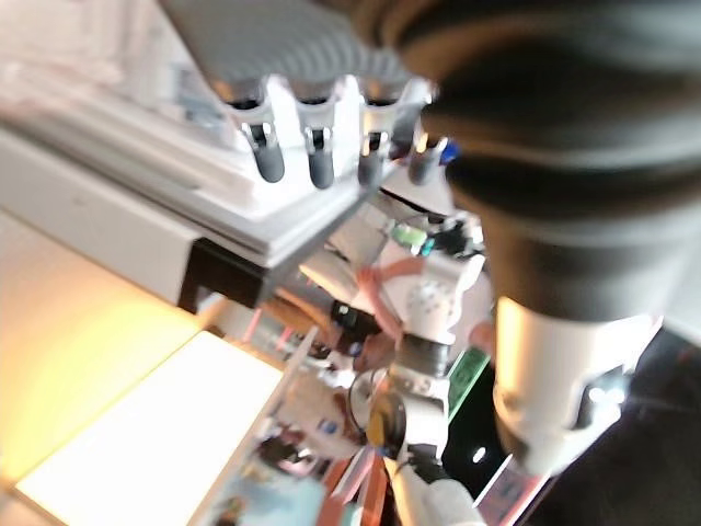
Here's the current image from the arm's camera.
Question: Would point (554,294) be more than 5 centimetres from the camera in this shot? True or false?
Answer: true

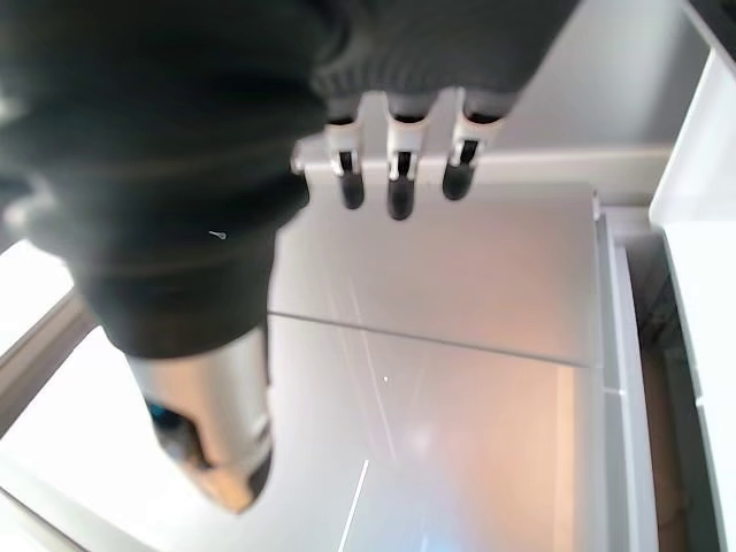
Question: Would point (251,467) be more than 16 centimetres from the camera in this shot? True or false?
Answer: false

